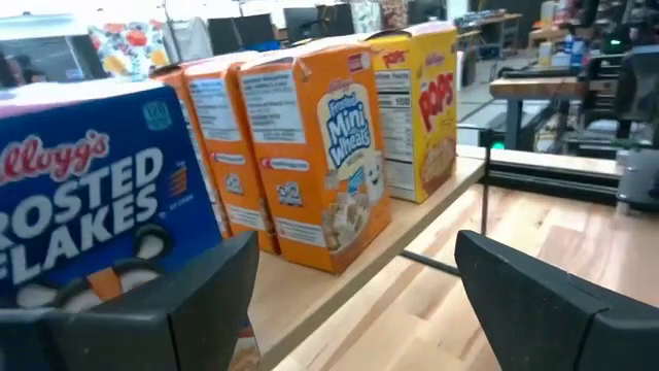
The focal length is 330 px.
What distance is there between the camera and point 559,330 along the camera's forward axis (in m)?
0.066

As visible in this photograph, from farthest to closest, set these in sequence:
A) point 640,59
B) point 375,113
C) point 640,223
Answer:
point 640,223, point 640,59, point 375,113

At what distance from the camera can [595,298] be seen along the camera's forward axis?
64mm

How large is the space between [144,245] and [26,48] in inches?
193.14

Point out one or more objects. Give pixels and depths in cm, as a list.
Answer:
- blue box (88, 206): 9.6 cm

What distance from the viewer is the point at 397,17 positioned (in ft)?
17.713

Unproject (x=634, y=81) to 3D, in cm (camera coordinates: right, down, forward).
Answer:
(27.0, -9.5, 29.4)

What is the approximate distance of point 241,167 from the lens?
203mm

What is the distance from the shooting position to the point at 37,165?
0.283 ft

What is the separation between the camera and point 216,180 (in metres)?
0.226

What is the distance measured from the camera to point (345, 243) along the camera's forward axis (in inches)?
7.79

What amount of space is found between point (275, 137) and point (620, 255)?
436mm

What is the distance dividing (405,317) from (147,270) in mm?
297

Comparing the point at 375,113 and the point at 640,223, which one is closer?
the point at 375,113

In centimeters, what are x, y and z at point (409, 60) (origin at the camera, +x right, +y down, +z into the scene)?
(5.1, -8.5, 22.0)

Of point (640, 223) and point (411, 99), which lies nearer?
point (411, 99)

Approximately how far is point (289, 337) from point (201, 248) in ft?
0.236

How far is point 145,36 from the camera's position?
3.869 meters
